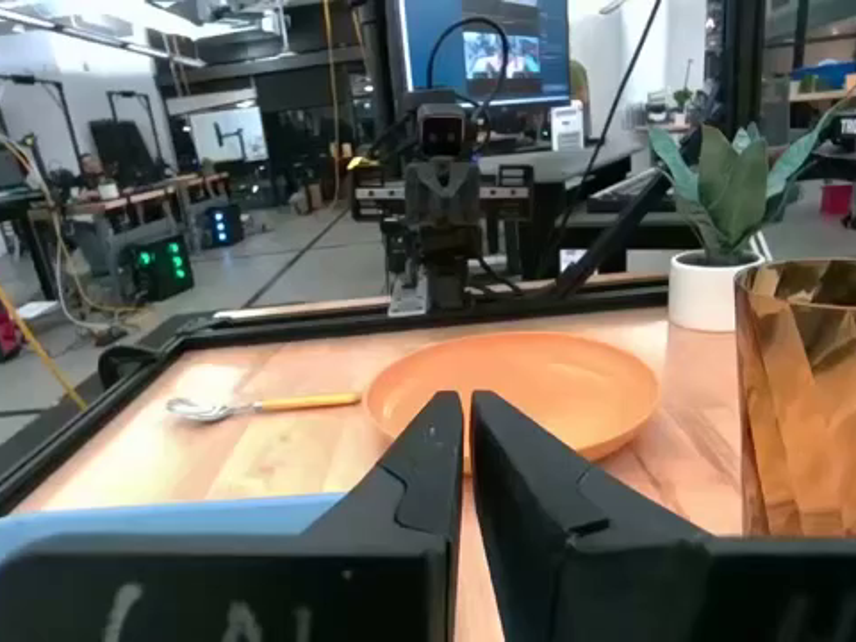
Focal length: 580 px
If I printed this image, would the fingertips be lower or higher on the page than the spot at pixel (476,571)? higher
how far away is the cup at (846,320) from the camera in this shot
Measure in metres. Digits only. 0.247
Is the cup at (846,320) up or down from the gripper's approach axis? down
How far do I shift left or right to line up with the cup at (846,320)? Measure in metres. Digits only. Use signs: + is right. 0.178
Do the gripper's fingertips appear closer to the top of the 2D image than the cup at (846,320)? no
